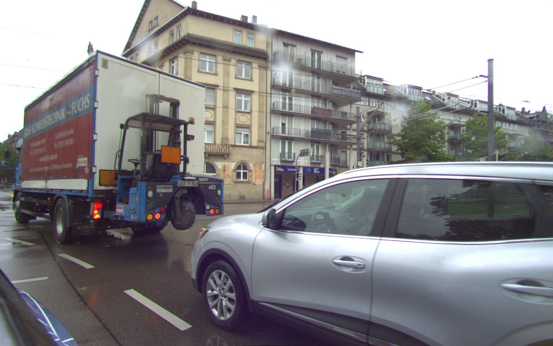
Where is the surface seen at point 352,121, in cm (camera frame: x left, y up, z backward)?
(-1020, 621, -3650)

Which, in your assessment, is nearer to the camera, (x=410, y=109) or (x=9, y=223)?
(x=9, y=223)

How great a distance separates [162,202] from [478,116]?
5707 cm

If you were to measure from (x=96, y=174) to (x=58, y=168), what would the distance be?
2.14 metres

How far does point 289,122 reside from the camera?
33374 millimetres

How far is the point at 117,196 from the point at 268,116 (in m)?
27.6

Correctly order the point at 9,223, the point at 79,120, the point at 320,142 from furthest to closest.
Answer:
1. the point at 320,142
2. the point at 9,223
3. the point at 79,120

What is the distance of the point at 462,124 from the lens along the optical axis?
4888 centimetres

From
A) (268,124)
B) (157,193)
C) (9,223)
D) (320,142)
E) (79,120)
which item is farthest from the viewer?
(320,142)

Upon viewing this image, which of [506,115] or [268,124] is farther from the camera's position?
[506,115]

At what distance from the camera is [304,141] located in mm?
34123

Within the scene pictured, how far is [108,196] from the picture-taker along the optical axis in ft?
17.9

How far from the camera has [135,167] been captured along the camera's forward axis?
5792 millimetres

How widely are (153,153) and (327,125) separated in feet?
107

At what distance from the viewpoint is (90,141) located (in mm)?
5449

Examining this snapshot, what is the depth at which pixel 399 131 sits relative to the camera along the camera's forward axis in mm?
45927

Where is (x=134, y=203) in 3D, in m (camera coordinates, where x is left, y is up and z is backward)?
(2.34, -0.52, -4.89)

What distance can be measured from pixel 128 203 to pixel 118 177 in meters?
0.57

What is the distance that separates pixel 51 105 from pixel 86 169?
324 cm

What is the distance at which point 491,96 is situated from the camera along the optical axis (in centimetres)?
1454

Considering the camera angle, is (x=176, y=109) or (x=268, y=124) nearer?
(x=176, y=109)

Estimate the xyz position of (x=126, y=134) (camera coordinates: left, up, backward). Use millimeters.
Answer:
(2920, 729, -5770)

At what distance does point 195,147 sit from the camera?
23.1 ft
